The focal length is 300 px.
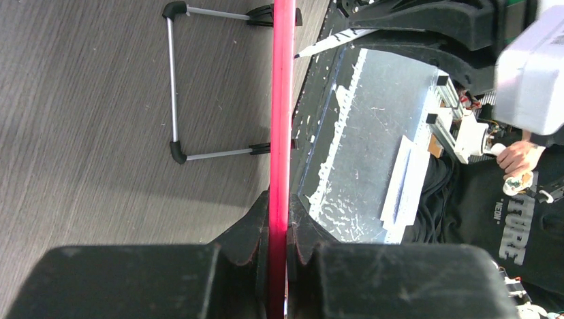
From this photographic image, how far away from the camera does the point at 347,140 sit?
54.6 centimetres

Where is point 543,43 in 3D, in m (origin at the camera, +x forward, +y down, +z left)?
(0.128, -0.051, -0.114)

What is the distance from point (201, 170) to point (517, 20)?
11.68 inches

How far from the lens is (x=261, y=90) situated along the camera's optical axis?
1.253 ft

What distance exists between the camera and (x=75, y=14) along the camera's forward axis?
0.763 ft

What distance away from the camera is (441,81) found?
822 millimetres

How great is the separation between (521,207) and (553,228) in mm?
98

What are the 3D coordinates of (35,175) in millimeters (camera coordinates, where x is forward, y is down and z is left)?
(231, 12, 196)

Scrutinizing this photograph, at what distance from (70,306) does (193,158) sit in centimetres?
30.7

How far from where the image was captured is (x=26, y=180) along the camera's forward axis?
228 mm

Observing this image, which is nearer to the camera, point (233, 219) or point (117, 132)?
point (117, 132)

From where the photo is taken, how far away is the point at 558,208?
2.990 ft

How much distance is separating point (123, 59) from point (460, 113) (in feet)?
3.385

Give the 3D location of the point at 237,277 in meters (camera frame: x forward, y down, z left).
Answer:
(0.047, 0.019, 0.007)

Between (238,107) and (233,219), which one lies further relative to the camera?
(233,219)

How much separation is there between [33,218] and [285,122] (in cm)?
25.6

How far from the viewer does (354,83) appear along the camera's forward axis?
53.0 cm

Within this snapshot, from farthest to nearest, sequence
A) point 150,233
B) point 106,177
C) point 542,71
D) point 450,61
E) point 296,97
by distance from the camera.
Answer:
point 296,97, point 150,233, point 106,177, point 450,61, point 542,71

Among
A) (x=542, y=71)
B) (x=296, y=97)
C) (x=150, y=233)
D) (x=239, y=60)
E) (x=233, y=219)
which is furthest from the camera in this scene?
(x=296, y=97)

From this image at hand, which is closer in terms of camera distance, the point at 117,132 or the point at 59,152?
the point at 59,152

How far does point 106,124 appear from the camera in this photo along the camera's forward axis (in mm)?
261

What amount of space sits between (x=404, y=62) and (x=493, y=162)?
0.651 meters

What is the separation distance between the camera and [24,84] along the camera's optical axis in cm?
21.8
